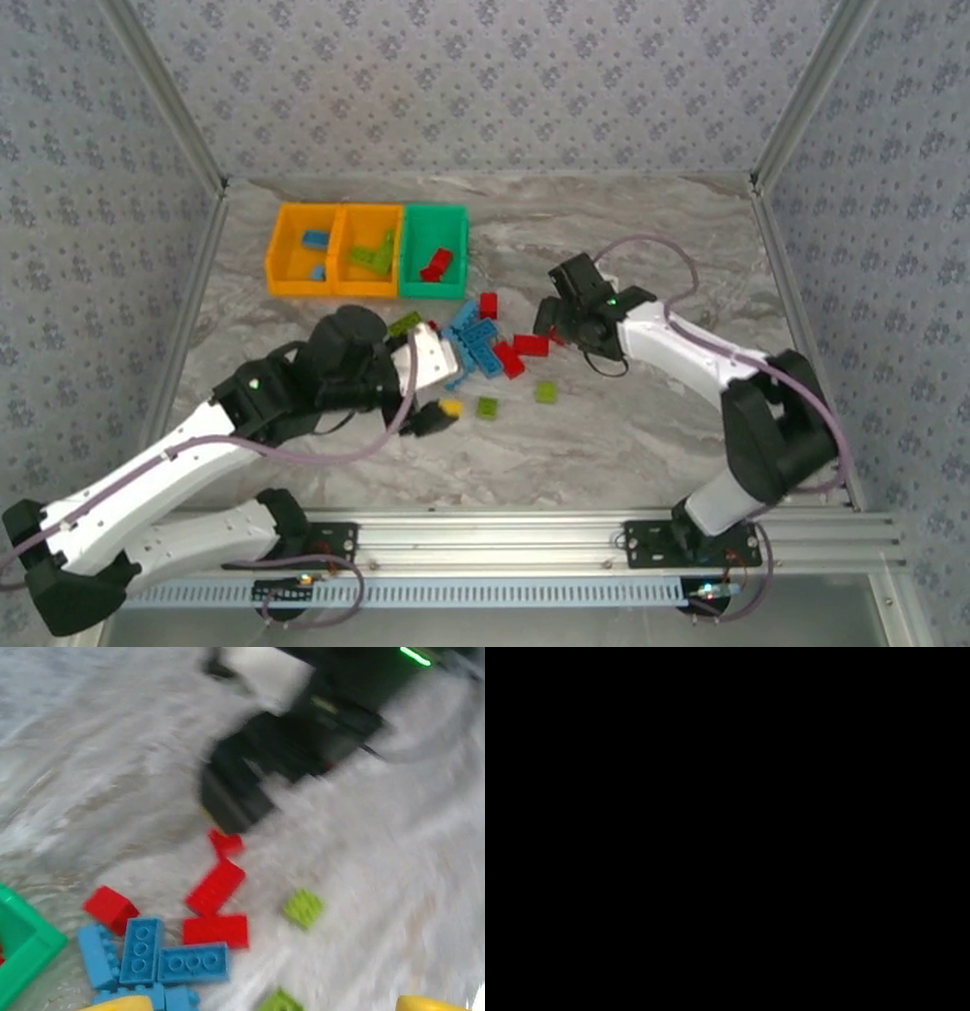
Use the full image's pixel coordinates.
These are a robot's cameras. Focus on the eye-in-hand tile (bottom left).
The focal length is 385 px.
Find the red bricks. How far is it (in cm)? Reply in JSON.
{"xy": [216, 930], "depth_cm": 37.2}
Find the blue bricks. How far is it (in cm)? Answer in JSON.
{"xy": [160, 955], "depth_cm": 35.8}
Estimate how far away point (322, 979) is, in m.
0.362
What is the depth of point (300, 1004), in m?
0.330
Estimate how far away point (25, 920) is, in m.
0.346
